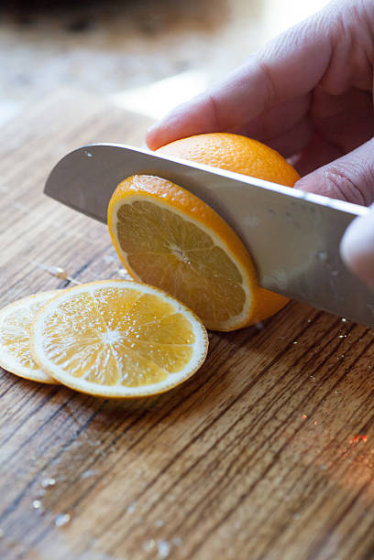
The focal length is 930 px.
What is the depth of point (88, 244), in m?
0.408
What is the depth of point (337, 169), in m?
0.339
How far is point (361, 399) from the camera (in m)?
0.335
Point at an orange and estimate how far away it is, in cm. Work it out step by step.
Pixel: (196, 233)
Endpoints: (181, 140), (213, 328)
Size in pixels = sqrt((213 - 181)**2 + (328 - 140)**2) = 191 px
Physical size ~ 7.2 cm
Distance = focal length * physical size / size in pixels = 930 * 7.2 / 191 = 35.1 cm
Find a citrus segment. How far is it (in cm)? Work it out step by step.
Pixel: (117, 339)
Endpoints: (31, 335), (205, 344)
Size in pixels = sqrt((205 - 31)**2 + (344 - 335)**2) = 174 px
Physical size ~ 6.4 cm
Distance = focal length * physical size / size in pixels = 930 * 6.4 / 174 = 34.2 cm
